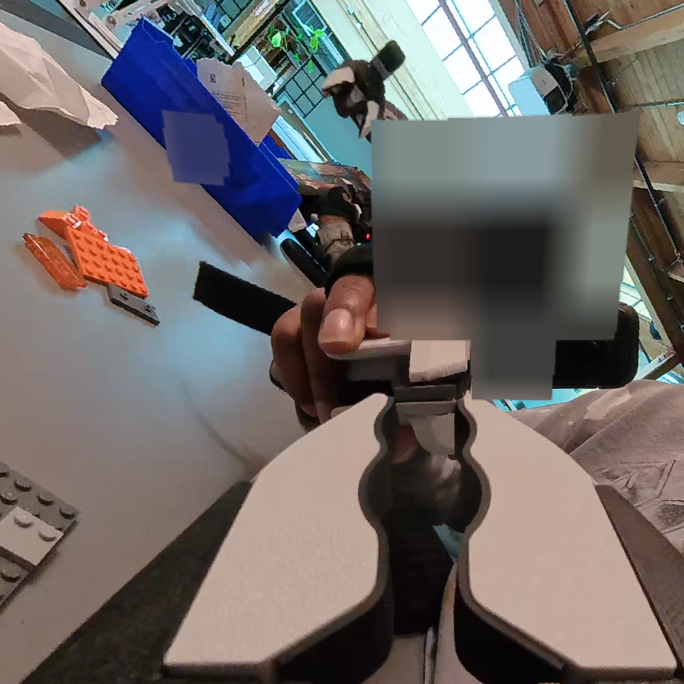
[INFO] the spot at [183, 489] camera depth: 10 inches
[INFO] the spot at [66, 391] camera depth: 10 inches
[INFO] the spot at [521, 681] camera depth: 2 inches
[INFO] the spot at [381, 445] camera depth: 4 inches
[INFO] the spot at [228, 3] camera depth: 238 inches
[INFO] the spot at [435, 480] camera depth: 15 inches
